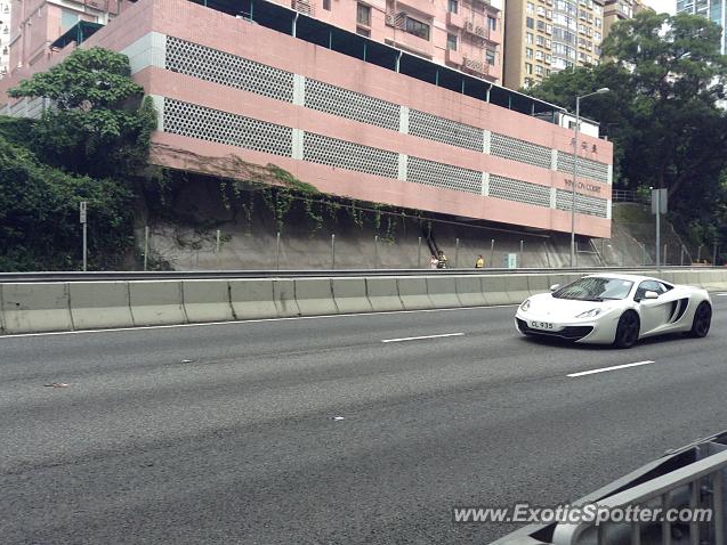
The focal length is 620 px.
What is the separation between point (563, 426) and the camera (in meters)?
5.80

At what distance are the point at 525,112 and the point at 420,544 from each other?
52.2 metres

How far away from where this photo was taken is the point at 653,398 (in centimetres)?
708

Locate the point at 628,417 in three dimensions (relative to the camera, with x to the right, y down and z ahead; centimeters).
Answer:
(265, 146, 620)

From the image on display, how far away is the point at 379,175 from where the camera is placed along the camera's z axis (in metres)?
37.1

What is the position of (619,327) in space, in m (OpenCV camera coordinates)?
(4.25, 0.92, 10.27)

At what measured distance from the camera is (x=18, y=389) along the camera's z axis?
22.5 ft

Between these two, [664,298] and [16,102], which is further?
[16,102]

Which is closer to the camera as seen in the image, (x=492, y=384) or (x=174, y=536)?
(x=174, y=536)

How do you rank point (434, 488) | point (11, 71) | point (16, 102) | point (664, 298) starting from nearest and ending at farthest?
point (434, 488), point (664, 298), point (16, 102), point (11, 71)

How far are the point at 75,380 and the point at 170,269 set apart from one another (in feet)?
71.9

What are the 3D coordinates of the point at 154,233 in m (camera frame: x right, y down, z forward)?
(-10.05, -1.90, 29.74)

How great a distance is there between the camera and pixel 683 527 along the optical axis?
7.69ft

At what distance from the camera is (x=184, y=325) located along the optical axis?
12.7m

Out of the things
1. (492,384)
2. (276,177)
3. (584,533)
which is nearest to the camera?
(584,533)

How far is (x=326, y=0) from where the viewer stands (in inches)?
1854

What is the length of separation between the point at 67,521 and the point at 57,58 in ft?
142

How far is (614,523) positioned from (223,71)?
31491mm

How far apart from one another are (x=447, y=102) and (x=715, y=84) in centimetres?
2825

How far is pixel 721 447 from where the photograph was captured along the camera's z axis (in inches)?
108

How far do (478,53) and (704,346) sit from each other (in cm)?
5543

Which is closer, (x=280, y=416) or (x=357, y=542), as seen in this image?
(x=357, y=542)

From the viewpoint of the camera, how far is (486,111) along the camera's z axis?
43.6m
